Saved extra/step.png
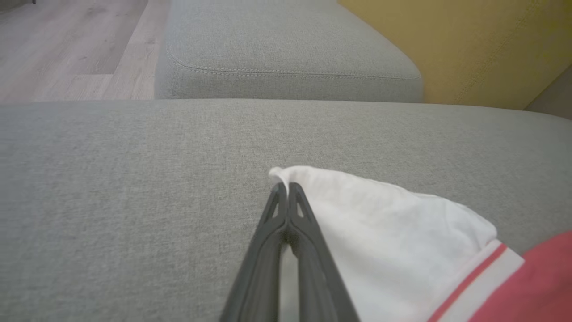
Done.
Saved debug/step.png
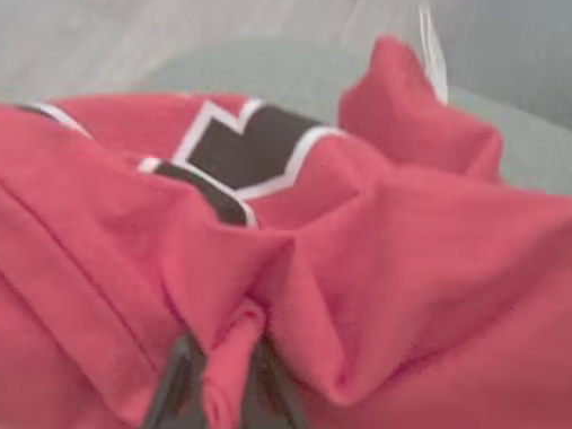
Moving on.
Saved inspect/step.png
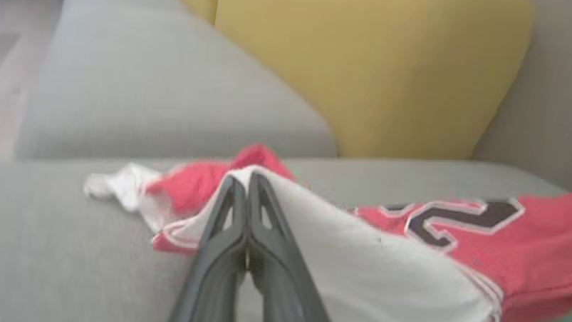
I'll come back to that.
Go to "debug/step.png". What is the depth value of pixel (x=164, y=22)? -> 89.3 cm from the camera.
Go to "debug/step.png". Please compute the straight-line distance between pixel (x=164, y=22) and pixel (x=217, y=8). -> My estimate is 9.6 cm.
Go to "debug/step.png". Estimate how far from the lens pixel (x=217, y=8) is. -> About 93.9 cm from the camera.
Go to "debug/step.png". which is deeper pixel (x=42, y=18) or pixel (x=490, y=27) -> It would be pixel (x=42, y=18).
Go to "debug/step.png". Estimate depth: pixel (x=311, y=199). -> Its depth is about 12.7 cm.
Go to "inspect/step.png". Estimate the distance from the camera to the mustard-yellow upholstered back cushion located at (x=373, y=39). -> 69.2 cm or so.
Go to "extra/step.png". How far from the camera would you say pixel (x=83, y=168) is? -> Estimated at 13.7 cm.
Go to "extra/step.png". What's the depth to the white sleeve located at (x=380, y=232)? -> 12.1 cm, roughly.
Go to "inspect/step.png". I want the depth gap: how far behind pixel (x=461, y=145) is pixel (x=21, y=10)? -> Looks like 143.2 cm.
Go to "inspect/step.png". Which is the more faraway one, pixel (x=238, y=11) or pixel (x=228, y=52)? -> Pixel (x=238, y=11) lies farther out.
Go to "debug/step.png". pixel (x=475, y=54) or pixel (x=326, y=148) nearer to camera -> Pixel (x=326, y=148), it seems.
